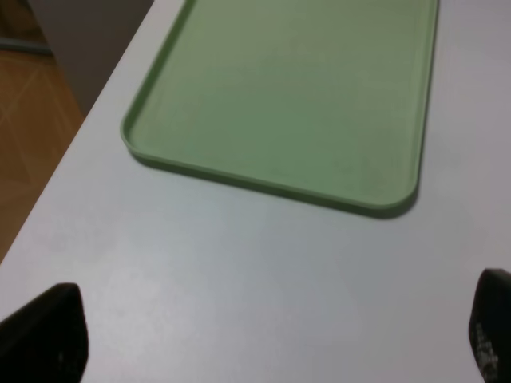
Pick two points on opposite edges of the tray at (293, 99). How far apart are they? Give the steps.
Real span ~ 27.2 cm
Edges: (145, 79), (425, 110)
Span in the image = sqrt((425 - 145)**2 + (110 - 79)**2) = 282 px
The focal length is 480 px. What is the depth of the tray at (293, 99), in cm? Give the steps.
Depth = focal length * real span / span in the image = 480 * 27.2 / 282 = 46.3 cm
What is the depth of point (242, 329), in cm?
35.6
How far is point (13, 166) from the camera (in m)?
1.499
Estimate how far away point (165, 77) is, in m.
0.492
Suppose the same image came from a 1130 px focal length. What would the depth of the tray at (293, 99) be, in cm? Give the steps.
Depth = focal length * real span / span in the image = 1130 * 27.2 / 282 = 109.0 cm
